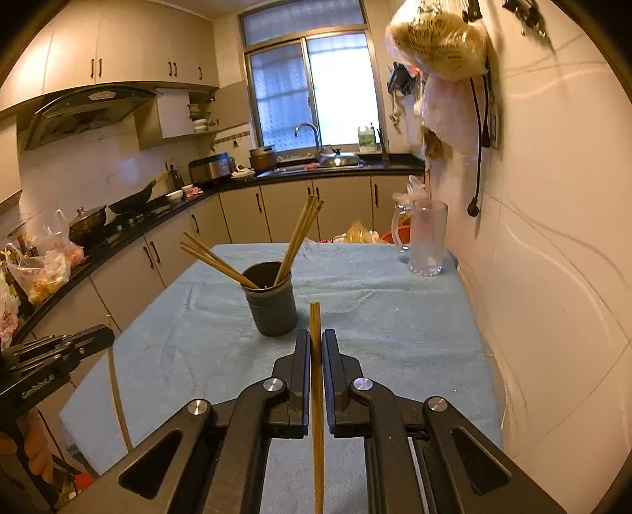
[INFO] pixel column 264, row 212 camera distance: 1.66 m
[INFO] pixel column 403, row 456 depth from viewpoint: 0.05 m
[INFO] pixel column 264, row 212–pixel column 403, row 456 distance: 1.72 m
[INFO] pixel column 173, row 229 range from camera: 1.25 m
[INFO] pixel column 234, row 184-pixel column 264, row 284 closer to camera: Pixel column 264, row 284
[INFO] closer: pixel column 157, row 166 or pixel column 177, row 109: Pixel column 177, row 109
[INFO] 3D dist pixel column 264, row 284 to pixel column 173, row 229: 1.15 m
